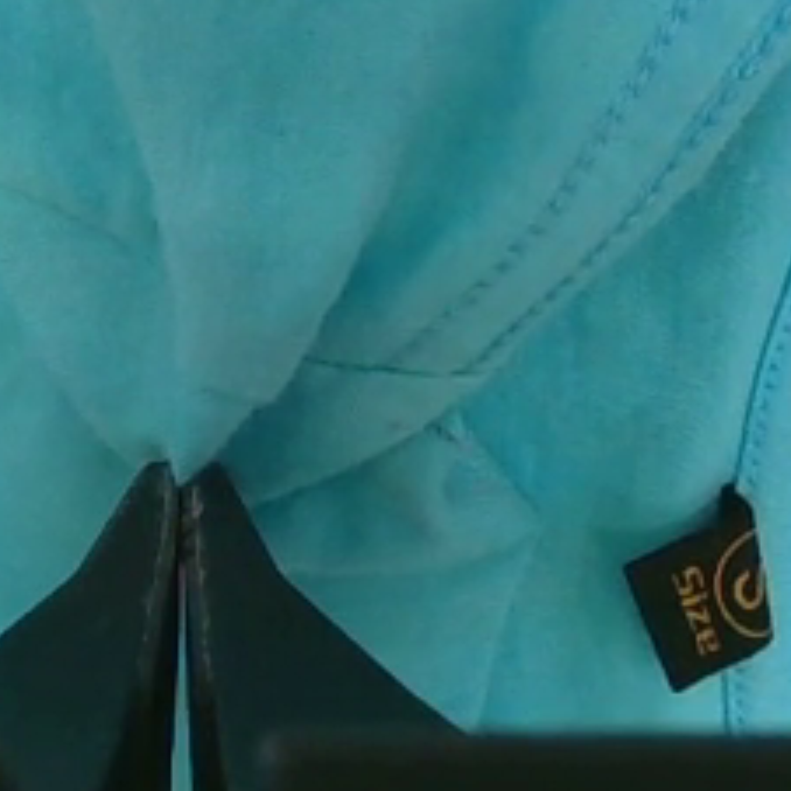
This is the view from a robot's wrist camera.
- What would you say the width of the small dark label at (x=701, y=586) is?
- 1.4 centimetres
